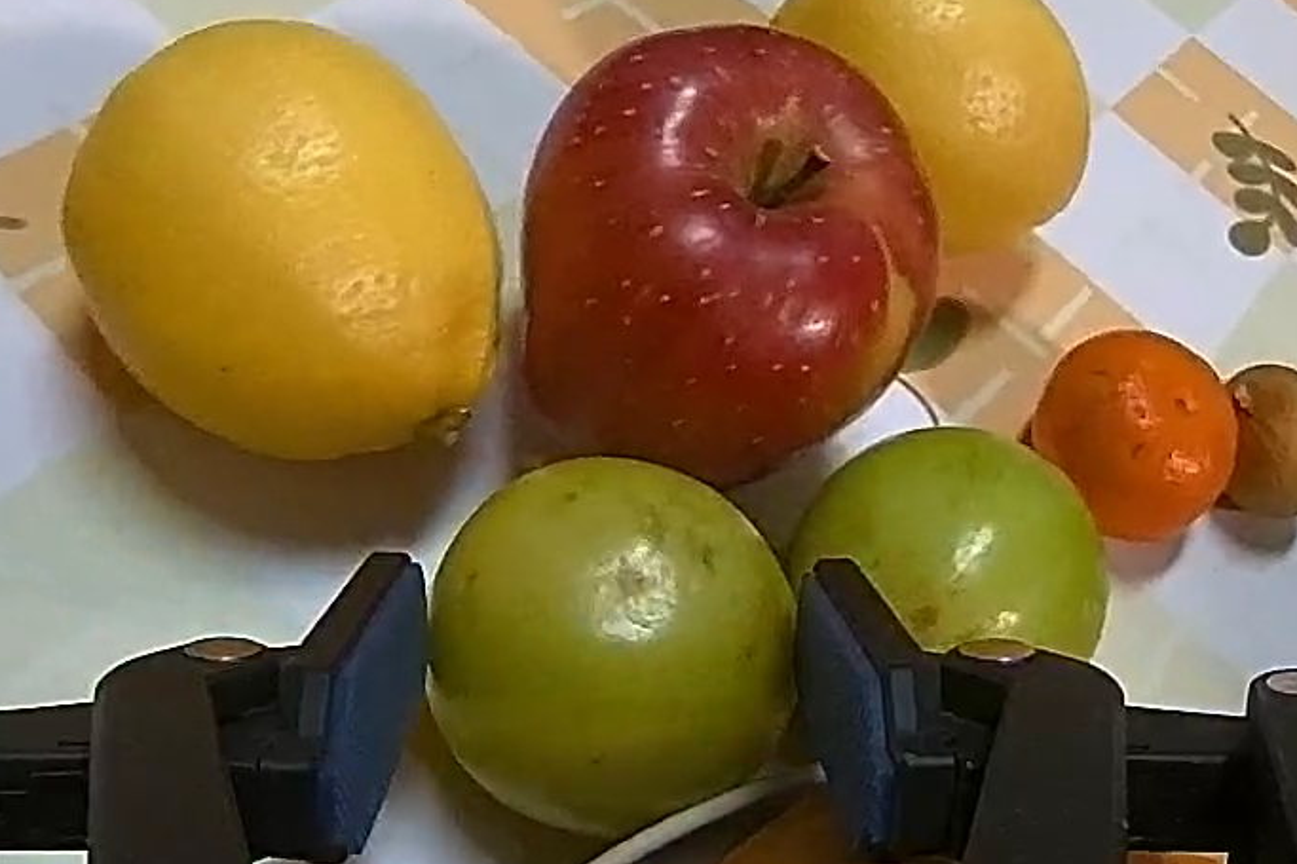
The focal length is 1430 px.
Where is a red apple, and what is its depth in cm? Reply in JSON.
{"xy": [732, 226], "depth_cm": 18.2}
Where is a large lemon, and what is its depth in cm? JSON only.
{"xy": [278, 234], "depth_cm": 17.3}
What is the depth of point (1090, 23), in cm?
34.1
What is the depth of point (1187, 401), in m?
0.226
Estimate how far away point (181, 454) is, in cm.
19.9
